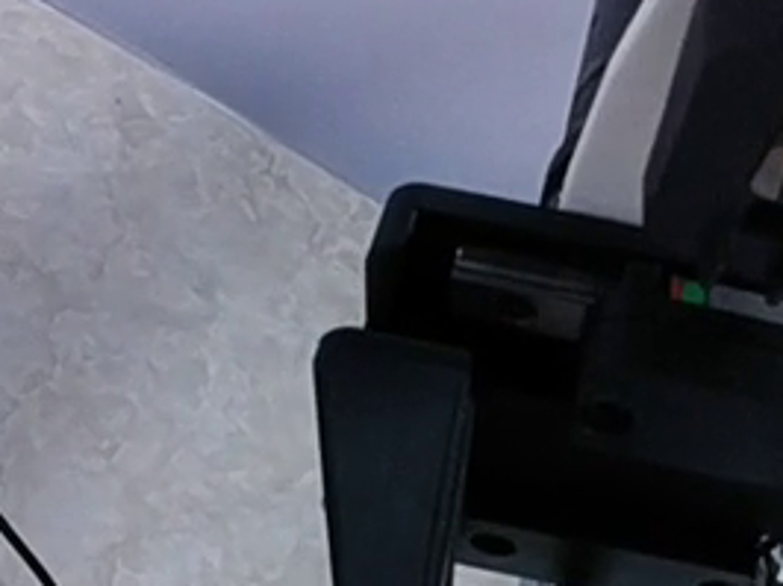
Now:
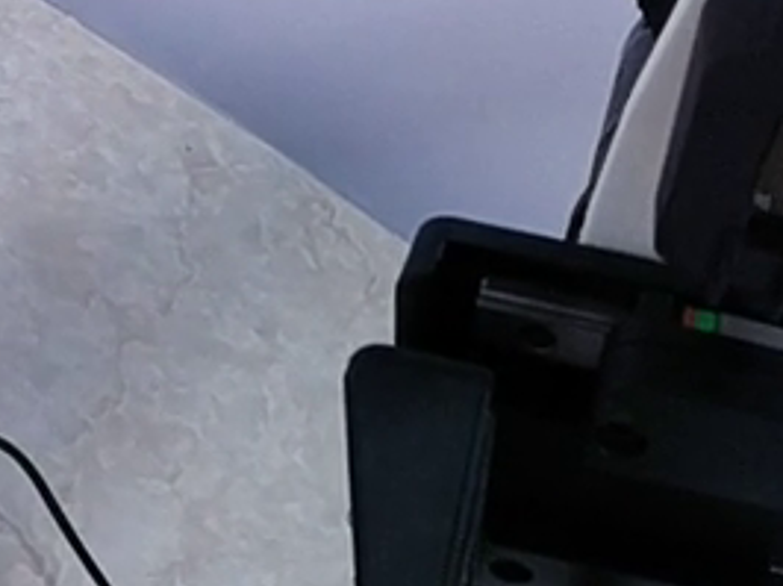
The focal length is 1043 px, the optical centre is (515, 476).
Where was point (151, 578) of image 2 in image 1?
[91, 562]
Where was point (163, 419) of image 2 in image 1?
[98, 390]
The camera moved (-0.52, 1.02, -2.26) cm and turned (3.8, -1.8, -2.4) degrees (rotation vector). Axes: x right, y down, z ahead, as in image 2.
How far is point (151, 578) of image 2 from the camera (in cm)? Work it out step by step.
Match in image 1: (91, 562)
Lens distortion: too large to triangulate
Depth by eye ~ 38.9 cm
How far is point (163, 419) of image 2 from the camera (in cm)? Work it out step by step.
Match in image 1: (98, 390)
Lens distortion: too large to triangulate
Depth by eye ~ 44.4 cm
